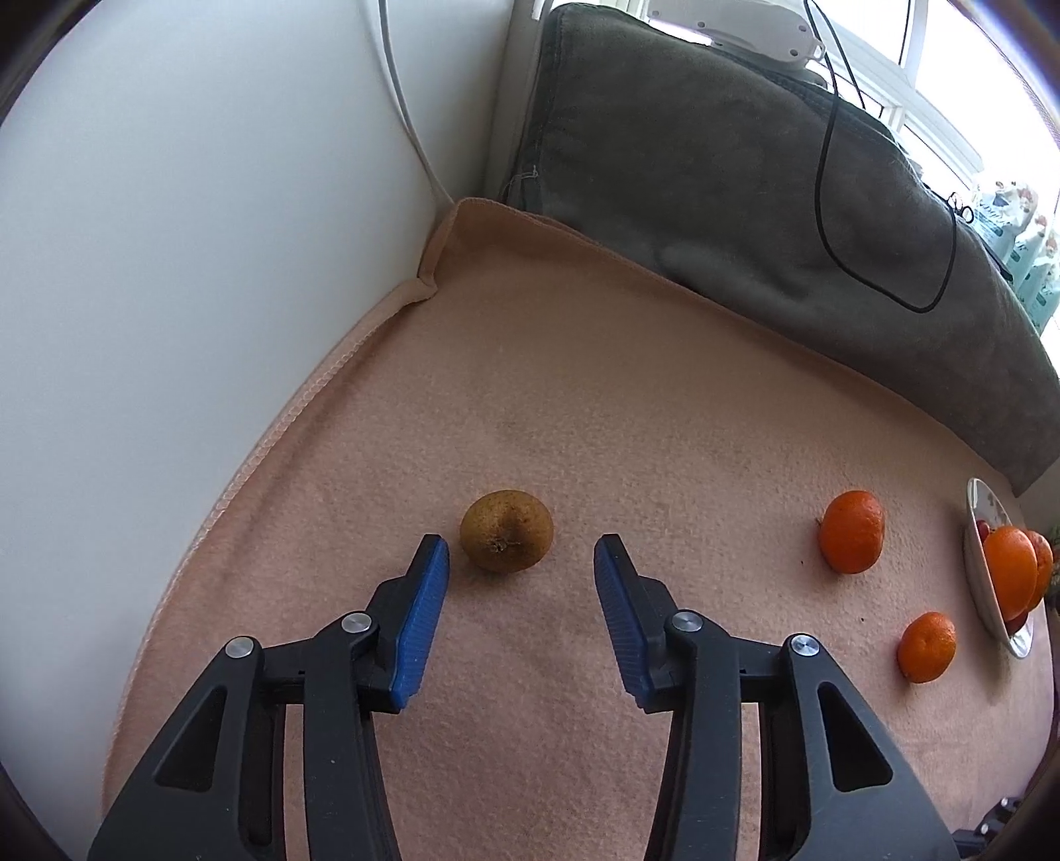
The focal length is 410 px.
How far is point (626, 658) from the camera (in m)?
0.077
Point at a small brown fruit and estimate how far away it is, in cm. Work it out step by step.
Pixel: (505, 533)
Edge pixels: (465, 552), (547, 511)
Size in pixels = √((547 - 465)² + (552 - 511)²) = 92 px
Real size ≈ 2.9 cm
Distance from the camera = focal length × real size / size in pixels = 410 × 2.9 / 92 = 12.9 cm
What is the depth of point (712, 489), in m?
0.169
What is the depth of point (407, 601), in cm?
8.1
